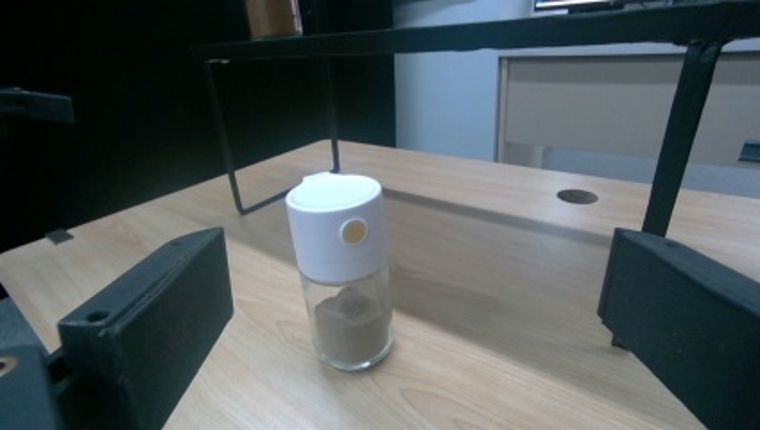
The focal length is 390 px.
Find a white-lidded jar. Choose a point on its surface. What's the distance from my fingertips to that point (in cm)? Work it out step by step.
Where the fingertips would meet: at (410, 237), depth ≈ 11.2 cm
White-lidded jar: at (336, 210), depth ≈ 28.3 cm
Forward = object depth - fingertip depth = 28.3 - 11.2 = 17.1 cm
Right of the fingertips ≈ -4.0 cm
Down from the fingertips ≈ -1.0 cm
Straight-line distance = √(forward² + right² + down²) = √(17.1² + (-4.0)² + (-1.0)²) = 17.6 cm
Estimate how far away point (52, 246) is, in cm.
60.6
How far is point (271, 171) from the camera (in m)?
0.93
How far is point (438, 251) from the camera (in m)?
0.53
